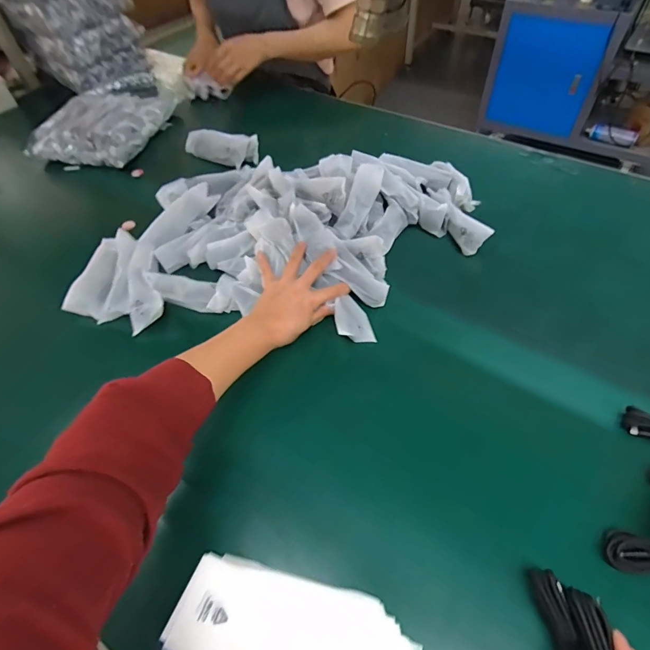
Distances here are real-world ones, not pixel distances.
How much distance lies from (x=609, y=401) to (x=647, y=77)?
196.1 cm

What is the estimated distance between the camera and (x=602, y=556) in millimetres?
379

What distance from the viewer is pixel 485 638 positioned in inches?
14.13

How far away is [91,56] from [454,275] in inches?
40.75

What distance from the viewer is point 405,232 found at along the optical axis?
67.4cm

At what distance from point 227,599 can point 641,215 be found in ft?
2.984

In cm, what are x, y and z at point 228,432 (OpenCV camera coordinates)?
(-12.5, 14.0, 51.3)

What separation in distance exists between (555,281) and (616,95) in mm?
1855

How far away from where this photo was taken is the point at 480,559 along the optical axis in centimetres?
40.2

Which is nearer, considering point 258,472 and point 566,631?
point 566,631

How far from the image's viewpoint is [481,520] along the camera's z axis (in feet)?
1.395

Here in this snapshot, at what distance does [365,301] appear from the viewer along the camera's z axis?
0.576 metres

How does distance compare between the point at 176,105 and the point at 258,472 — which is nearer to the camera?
the point at 258,472

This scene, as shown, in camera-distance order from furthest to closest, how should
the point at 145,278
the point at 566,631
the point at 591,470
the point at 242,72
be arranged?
the point at 242,72
the point at 145,278
the point at 591,470
the point at 566,631

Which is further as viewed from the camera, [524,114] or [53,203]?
[524,114]

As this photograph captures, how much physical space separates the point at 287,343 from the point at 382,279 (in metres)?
0.176

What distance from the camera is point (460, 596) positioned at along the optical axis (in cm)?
38.8

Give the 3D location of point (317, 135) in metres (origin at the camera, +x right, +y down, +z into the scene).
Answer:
(-0.024, -0.621, 1.322)

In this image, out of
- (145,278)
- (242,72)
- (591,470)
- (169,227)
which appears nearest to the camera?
(591,470)

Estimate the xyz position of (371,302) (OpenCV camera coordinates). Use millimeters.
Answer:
(68, -32, 576)

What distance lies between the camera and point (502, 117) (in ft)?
6.730

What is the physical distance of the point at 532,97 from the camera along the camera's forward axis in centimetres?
189.6

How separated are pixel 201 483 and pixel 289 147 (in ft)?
3.776
